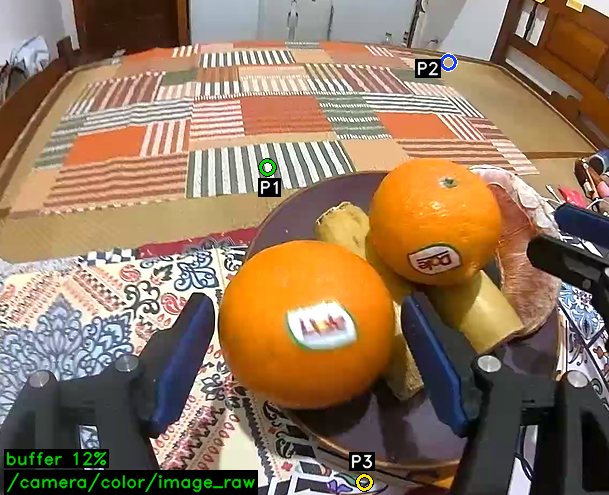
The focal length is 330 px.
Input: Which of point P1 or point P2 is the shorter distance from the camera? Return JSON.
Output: {"estimate": "point P1"}
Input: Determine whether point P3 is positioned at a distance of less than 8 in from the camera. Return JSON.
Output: {"estimate": true}
